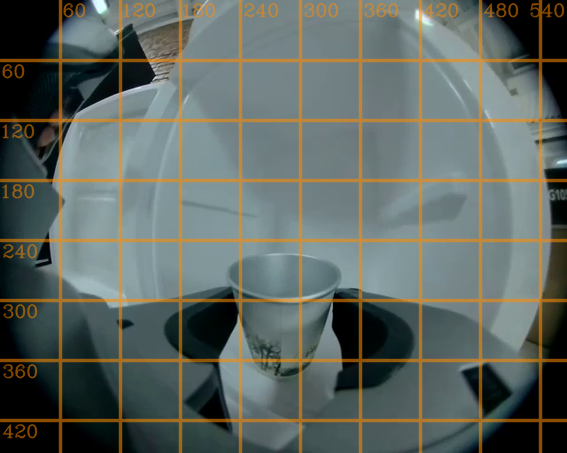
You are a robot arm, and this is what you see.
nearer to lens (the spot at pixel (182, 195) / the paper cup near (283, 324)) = paper cup near (283, 324)
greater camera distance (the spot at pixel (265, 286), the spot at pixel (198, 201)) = spot at pixel (198, 201)
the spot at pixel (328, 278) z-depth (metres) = 0.086
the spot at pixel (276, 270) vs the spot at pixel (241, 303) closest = spot at pixel (241, 303)
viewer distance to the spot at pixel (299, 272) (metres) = 0.100
